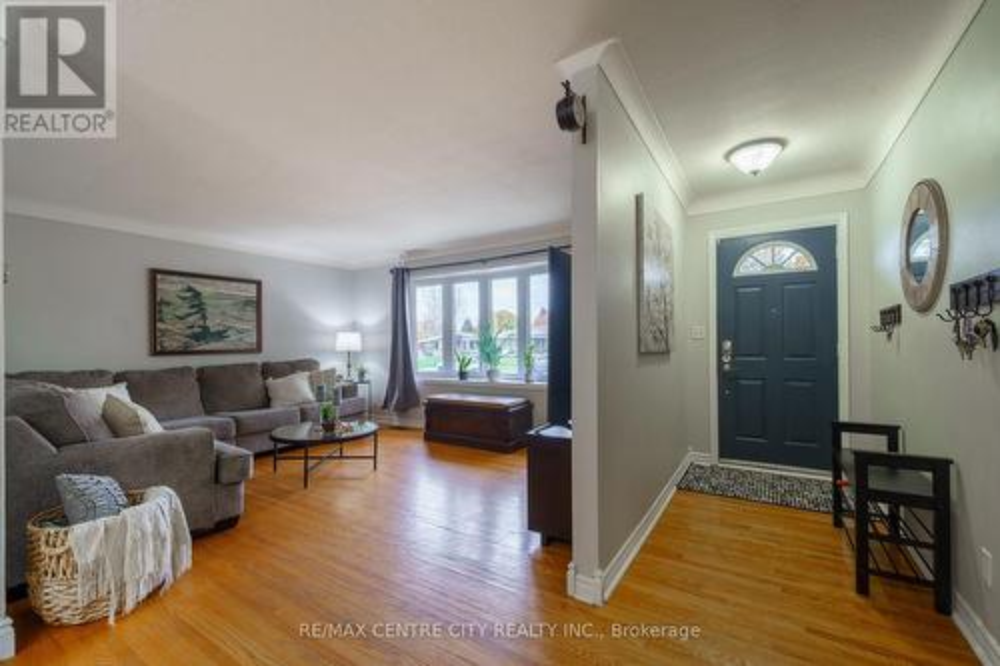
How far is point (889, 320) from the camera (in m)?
2.613
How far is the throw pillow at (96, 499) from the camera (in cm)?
184.3
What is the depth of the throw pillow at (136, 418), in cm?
259.2
